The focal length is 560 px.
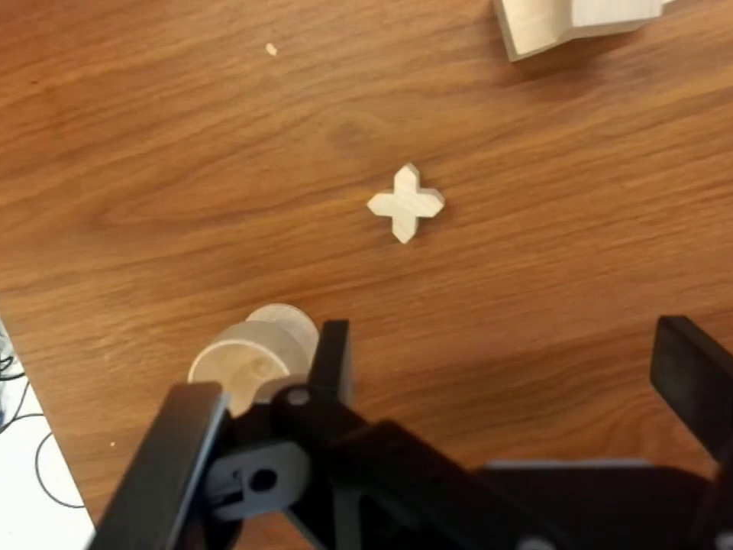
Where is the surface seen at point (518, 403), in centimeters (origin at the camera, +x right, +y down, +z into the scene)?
(7.8, 6.6, 28.0)

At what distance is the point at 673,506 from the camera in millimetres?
85

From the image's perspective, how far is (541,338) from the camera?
26.9 cm

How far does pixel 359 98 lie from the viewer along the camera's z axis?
10.20 inches

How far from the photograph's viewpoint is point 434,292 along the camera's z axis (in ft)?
0.90

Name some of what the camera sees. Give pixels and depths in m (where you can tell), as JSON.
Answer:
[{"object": "cube", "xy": [611, 11]}, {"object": "star", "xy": [405, 204], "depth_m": 0.257}, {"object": "arch block", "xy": [533, 23], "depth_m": 0.202}, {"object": "goblet", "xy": [250, 354], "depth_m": 0.241}]

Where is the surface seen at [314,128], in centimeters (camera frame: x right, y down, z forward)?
(-2.4, -6.9, 26.6)

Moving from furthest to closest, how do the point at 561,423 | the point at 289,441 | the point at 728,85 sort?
the point at 561,423, the point at 728,85, the point at 289,441

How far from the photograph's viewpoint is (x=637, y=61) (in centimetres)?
23.3

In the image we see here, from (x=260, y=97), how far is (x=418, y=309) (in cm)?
12.6

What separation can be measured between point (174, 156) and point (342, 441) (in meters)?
0.23

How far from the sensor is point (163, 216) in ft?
0.96

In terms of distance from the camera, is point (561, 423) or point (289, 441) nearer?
point (289, 441)

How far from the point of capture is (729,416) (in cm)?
12.1

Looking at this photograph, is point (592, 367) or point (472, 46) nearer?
point (472, 46)

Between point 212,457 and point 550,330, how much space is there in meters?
0.20

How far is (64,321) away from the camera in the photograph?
317 millimetres

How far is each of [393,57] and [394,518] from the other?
216 mm
